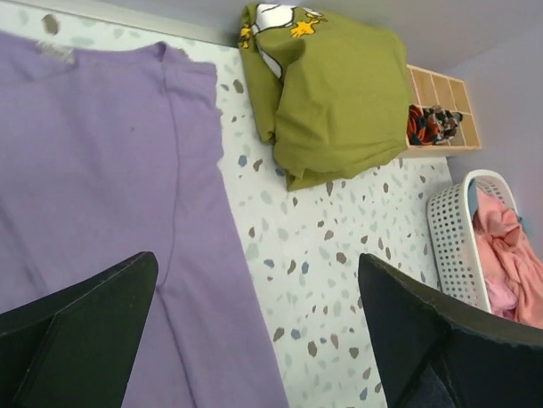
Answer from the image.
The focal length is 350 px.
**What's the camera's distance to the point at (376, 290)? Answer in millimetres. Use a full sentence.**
Measured from the camera, the point at (376, 290) is 123 millimetres away.

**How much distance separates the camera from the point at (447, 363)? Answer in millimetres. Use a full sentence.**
The depth of the point at (447, 363) is 74 millimetres.

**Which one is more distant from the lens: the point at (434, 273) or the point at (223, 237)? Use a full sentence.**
Comparing how far the point at (434, 273) and the point at (223, 237) are from the camera, the farther is the point at (434, 273).

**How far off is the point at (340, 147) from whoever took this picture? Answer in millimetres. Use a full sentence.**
The z-distance from the camera to the point at (340, 147) is 403 millimetres.

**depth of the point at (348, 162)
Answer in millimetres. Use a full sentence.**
From the lens, the point at (348, 162) is about 412 millimetres away.

